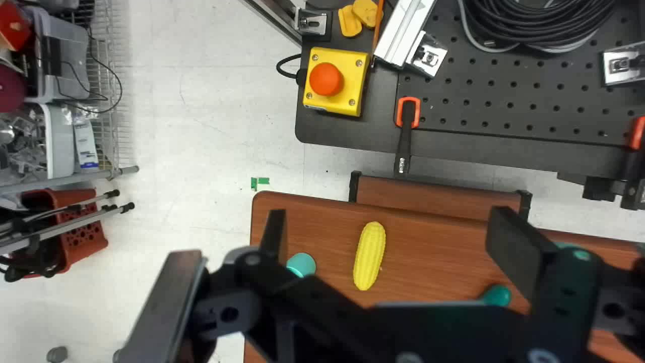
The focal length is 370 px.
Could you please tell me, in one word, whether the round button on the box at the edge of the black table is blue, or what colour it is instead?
Red

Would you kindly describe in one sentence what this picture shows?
A yellow corn cob lies on a brown wooden surface beside a black perforated table holding a yellow box with a red button, clamps and a black cable, with cluttered wire shelving to the left on a pale floor.

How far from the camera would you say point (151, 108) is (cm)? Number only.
149

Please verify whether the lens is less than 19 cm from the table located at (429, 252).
no

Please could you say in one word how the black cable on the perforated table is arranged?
Coiled

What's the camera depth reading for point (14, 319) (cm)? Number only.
189

